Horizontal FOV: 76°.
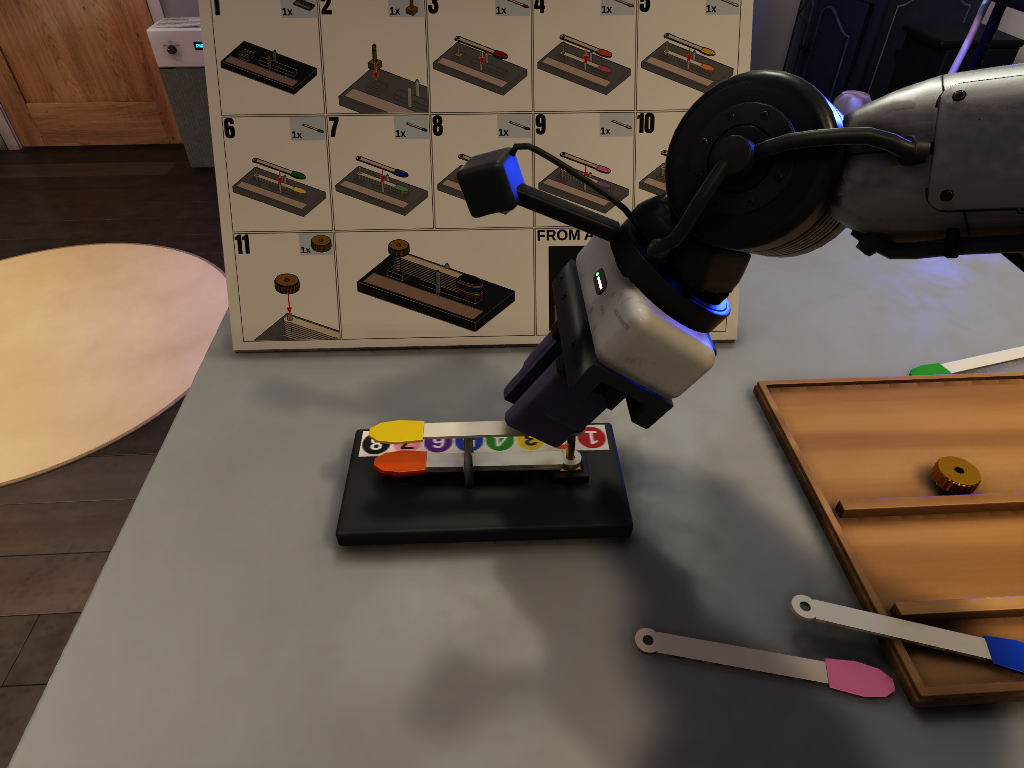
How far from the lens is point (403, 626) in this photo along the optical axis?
0.36 meters

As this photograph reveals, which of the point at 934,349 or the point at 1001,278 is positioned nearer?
the point at 934,349

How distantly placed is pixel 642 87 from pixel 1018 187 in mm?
337

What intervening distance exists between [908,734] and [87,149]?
12.221 ft

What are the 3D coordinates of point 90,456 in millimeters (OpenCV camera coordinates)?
(-1029, 177, 1590)

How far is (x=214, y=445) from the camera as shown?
0.46 m

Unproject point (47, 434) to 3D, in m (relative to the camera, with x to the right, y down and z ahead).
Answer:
(-1.168, 0.127, 1.637)

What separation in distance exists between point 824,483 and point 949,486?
0.07 m

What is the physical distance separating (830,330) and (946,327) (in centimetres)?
10.4

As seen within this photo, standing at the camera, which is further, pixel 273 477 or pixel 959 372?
pixel 959 372

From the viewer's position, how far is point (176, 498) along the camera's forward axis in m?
0.43

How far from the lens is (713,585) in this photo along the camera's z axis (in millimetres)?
379

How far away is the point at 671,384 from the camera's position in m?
0.31

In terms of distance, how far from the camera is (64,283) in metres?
2.17

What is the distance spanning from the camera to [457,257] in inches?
20.82

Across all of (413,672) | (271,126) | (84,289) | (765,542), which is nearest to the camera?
(413,672)

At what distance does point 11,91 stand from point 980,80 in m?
3.78

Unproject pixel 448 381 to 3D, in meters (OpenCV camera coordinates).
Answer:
(-0.050, -0.002, 0.516)

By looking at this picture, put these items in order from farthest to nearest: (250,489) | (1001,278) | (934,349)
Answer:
(1001,278)
(934,349)
(250,489)

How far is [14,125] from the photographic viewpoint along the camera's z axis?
2.99 m

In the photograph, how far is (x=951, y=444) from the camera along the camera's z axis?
17.86 inches

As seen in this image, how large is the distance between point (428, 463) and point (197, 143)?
292.3 cm

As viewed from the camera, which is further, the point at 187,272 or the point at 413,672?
the point at 187,272
